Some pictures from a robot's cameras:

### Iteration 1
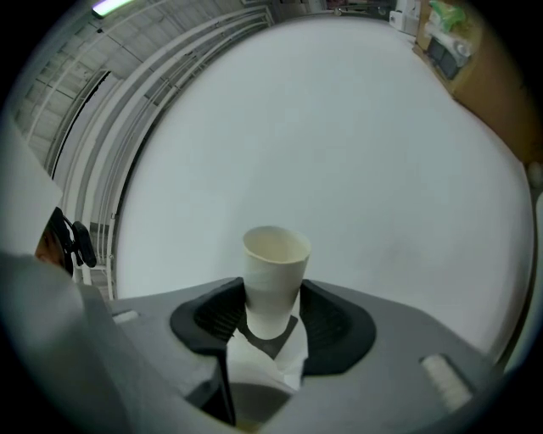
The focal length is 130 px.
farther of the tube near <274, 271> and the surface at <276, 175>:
The surface at <276, 175>

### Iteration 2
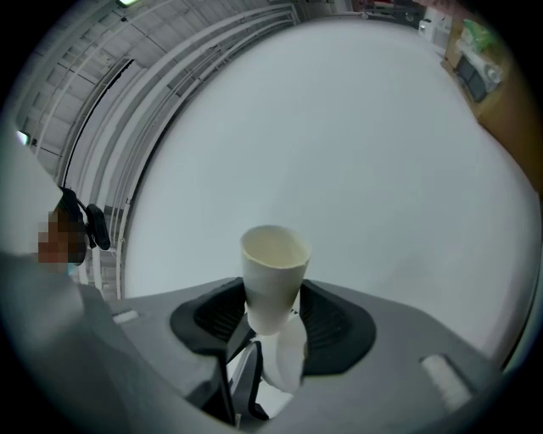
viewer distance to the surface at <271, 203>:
27.3 cm

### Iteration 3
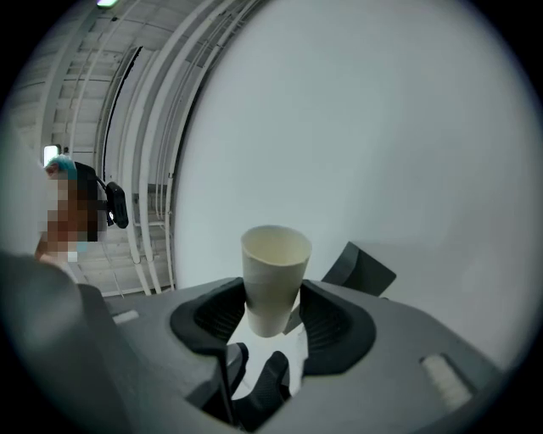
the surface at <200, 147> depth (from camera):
66.8 cm
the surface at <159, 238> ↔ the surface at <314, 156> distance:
216.1 cm
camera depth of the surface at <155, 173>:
96.3 cm
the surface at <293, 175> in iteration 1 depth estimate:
23.4 cm
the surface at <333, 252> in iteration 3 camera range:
20.8 cm

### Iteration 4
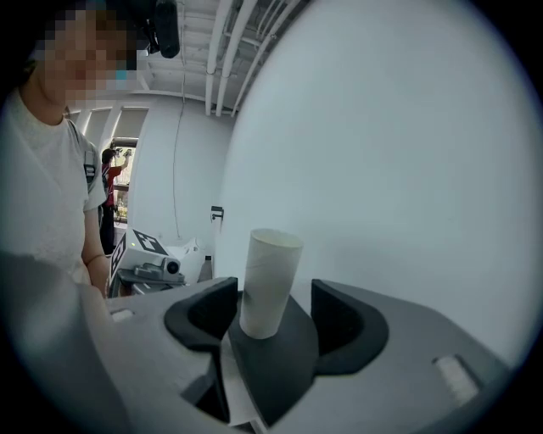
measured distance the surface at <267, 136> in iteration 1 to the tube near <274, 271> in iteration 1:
30.2 cm
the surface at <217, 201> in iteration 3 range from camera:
48.7 cm
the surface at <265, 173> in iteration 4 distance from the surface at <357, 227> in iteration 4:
27.5 cm
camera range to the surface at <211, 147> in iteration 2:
43.9 cm
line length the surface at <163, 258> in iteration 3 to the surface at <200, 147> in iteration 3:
194.5 cm
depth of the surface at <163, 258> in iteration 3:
162.5 cm
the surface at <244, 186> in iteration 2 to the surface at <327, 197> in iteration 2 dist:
19.9 cm
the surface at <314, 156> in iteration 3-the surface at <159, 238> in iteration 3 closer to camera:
The surface at <314, 156> in iteration 3
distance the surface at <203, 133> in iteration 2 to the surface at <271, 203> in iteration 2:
55.0 cm
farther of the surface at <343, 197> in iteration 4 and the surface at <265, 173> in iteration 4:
The surface at <265, 173> in iteration 4
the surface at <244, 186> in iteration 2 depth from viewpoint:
31.6 cm
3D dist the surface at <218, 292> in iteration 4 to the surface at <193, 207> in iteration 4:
198.5 cm
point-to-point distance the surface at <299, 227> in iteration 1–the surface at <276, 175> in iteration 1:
11.2 cm
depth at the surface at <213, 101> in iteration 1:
45.5 cm
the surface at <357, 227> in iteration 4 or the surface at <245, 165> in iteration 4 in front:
The surface at <357, 227> in iteration 4
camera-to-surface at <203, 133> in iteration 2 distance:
51.2 cm
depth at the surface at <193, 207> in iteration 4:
171.0 cm
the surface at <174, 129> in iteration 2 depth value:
81.4 cm
